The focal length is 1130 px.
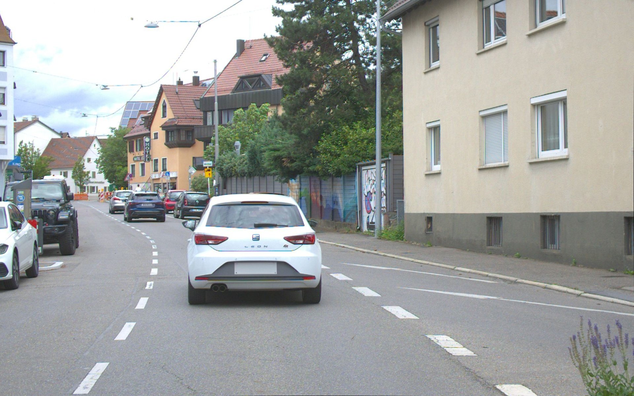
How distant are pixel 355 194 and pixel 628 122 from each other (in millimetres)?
20204

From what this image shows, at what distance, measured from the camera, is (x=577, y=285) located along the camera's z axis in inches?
751

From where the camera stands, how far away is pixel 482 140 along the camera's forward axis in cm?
2835

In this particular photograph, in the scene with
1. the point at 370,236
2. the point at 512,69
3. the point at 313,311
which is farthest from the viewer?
the point at 370,236

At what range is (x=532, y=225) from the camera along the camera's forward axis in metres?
25.4

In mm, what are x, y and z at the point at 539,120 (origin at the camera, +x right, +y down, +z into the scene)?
(4974, -1609, 25102)

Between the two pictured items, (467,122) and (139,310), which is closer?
(139,310)

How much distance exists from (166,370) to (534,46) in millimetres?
17661

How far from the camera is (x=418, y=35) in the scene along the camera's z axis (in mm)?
33196

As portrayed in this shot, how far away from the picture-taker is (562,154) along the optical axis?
957 inches

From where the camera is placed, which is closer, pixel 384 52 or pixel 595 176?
pixel 595 176

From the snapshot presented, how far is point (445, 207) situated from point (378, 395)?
75.4 ft

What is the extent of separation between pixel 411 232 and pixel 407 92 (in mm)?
7956

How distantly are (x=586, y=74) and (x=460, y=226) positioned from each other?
8.03 meters

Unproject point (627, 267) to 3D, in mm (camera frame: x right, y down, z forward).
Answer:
(5900, 1371, 21325)

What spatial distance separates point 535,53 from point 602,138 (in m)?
3.76

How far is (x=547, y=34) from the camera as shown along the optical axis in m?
24.6

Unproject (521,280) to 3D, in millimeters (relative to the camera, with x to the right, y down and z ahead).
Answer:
(3714, 1559, 20377)

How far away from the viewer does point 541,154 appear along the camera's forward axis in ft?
81.8

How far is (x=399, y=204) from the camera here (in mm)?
35900

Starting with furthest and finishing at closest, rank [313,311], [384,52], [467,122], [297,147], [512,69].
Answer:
[297,147] > [384,52] > [467,122] > [512,69] > [313,311]

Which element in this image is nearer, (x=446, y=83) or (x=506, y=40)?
(x=506, y=40)

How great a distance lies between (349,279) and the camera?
19.6 meters
